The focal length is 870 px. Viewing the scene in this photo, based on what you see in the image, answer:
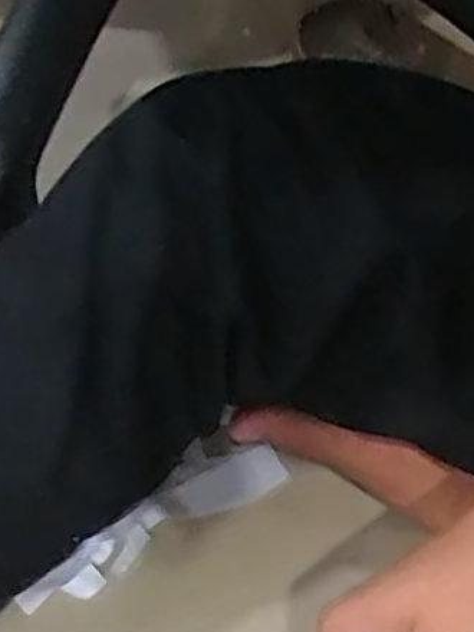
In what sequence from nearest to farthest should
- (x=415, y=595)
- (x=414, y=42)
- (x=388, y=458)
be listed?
(x=415, y=595) → (x=388, y=458) → (x=414, y=42)

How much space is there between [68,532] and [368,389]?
15.2 cm

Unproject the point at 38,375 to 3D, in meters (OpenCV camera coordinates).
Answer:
(-0.086, 0.026, 0.369)

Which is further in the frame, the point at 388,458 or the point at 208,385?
the point at 388,458

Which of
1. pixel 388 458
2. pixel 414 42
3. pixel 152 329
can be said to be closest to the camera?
pixel 152 329

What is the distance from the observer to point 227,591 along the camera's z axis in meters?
0.433

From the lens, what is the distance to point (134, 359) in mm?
370

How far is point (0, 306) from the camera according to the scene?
15.14 inches

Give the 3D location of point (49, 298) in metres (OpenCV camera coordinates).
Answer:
(-0.081, -0.008, 0.373)

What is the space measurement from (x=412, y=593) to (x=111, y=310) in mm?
171

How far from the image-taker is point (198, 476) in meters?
0.465

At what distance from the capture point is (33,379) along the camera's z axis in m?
0.369

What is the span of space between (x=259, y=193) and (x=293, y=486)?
0.164 m

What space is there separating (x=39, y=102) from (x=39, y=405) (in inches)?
7.26

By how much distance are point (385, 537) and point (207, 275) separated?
0.181 meters

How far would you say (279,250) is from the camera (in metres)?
0.386

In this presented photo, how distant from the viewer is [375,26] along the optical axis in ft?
2.026

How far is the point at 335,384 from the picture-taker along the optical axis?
1.255 feet

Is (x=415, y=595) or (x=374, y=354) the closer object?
(x=415, y=595)

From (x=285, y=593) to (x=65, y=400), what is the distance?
0.159 metres

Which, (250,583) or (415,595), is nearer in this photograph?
(415,595)

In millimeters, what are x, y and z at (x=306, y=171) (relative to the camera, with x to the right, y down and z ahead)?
(30, -62, 396)

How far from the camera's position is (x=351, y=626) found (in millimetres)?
288
